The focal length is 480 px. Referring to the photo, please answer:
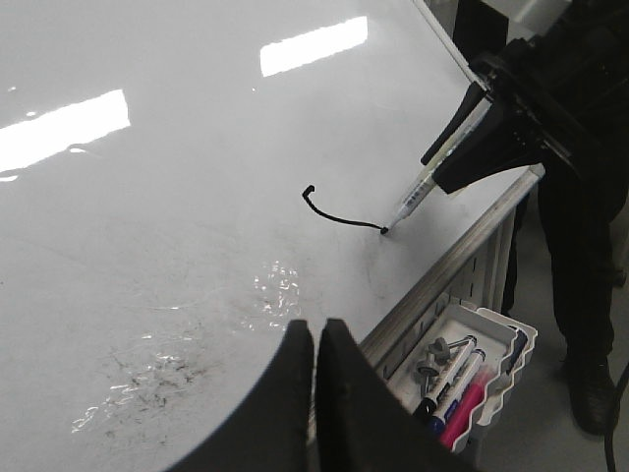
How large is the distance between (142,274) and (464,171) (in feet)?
0.760

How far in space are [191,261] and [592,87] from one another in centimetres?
27.5

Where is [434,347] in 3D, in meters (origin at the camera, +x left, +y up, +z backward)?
(-0.136, -0.150, -0.555)

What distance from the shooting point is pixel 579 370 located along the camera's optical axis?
1.357m

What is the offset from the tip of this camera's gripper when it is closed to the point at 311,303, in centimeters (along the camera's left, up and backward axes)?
(0.3, -2.7, -21.7)

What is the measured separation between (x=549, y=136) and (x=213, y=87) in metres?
0.237

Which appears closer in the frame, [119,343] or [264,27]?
[119,343]

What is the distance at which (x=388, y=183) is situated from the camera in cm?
43.5

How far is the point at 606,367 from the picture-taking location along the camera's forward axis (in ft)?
4.474

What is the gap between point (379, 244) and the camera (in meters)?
0.397

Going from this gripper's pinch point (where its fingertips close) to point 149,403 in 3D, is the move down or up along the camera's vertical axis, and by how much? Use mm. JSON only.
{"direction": "down", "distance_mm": 63}

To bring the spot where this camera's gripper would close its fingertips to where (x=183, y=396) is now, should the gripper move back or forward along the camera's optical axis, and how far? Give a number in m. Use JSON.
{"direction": "forward", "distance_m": 0.145}

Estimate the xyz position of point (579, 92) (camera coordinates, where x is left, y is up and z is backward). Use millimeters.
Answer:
(-169, 79, -314)

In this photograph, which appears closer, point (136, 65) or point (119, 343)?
point (119, 343)

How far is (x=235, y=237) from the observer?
0.320m

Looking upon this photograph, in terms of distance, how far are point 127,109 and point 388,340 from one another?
0.787 ft

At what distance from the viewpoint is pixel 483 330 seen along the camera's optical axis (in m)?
0.600

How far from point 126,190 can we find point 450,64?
437 millimetres

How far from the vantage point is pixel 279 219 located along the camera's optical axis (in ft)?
1.137

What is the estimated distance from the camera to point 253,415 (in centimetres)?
7.3

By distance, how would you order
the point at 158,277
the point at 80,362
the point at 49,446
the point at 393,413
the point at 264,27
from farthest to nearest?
the point at 264,27
the point at 158,277
the point at 80,362
the point at 49,446
the point at 393,413

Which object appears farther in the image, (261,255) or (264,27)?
(264,27)

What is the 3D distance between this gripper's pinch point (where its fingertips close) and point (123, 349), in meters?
0.173

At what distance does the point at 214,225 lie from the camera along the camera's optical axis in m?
0.314

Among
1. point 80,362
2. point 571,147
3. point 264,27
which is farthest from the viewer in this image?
point 264,27

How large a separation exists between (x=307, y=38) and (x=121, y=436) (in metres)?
0.352

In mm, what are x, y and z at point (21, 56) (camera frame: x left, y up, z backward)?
(170, 92, -283)
